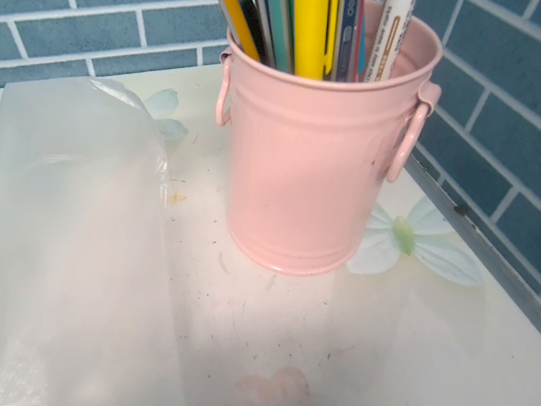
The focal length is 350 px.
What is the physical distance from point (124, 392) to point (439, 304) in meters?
0.19

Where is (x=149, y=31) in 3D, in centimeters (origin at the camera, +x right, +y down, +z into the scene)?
(-12.9, -16.7, 37.2)

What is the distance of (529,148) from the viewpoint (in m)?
0.29

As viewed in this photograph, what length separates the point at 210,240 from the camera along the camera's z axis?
23.8cm

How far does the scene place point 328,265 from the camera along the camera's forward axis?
224mm

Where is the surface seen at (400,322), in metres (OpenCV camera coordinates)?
(0.074, 0.066, 0.213)

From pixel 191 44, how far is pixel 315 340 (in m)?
0.33

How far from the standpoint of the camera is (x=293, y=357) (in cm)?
18.9

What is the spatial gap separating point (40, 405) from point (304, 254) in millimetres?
159

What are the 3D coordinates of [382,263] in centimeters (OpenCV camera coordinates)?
(7.2, 3.8, 24.0)

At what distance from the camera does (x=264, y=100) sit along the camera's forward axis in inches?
6.28

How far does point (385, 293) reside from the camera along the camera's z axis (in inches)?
8.86

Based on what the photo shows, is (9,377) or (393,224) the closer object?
(9,377)

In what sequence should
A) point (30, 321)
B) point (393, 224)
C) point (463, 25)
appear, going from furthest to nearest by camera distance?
point (463, 25) → point (393, 224) → point (30, 321)

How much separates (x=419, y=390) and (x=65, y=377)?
0.18 meters

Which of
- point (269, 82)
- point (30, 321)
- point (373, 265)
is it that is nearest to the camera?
point (269, 82)

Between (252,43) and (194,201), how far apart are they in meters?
0.13

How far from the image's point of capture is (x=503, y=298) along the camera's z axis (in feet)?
0.77

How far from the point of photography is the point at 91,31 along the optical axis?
355mm

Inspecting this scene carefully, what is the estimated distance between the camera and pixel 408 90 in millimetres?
159

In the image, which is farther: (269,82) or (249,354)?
(249,354)

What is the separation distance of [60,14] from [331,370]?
0.39m

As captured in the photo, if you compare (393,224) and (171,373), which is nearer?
(171,373)
